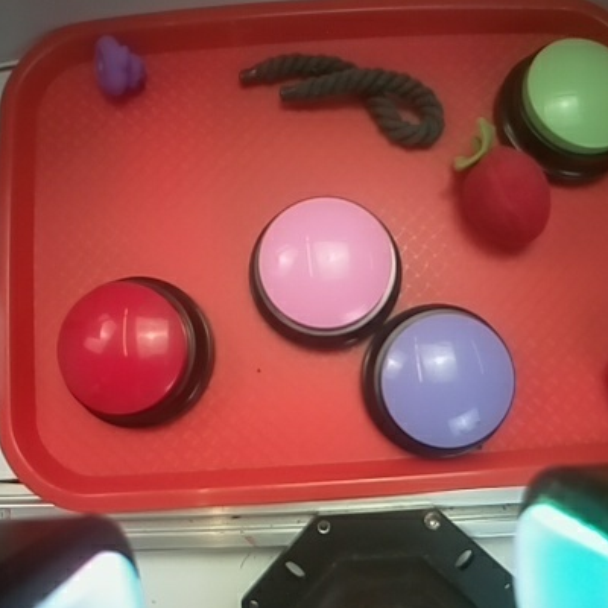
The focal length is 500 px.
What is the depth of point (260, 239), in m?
0.270
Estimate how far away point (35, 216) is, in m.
0.297
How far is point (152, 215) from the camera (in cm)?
29.7
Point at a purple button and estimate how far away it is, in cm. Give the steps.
Pixel: (447, 377)
Edges: (364, 381), (516, 381)
Size in the image = 516 − 364 = 152 px
Actual size ≈ 8.2 cm
Distance = focal length × actual size / size in the image = 500 × 8.2 / 152 = 27.0 cm
